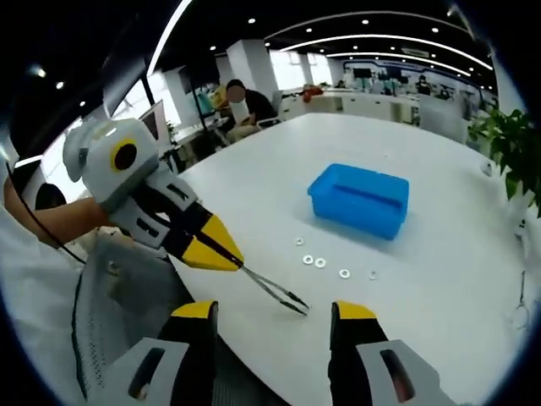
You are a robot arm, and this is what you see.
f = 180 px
Determine whether the spot at <172, 108> is located at a distance greater than 700 cm from the camera.
No.
What is the depth separation between the spot at <141, 219> and the spot at <250, 121>, the farther of the two, in cm?
172.7 cm.
Let me know the depth of the spot at <138, 211>. Measure in cm.
12.6 cm.
Check which of the spot at <277, 366> and the spot at <363, 170> is farther from the camera.
The spot at <363, 170>.
Range to the spot at <294, 256>, in cm?
26.6 cm.
What's the distance between the spot at <277, 366> and the spot at <363, 170>, in cm?
35.2 cm.
how far is the spot at <294, 256> from the spot at <138, 211> in real life
Measure in cm.
21.7 cm.
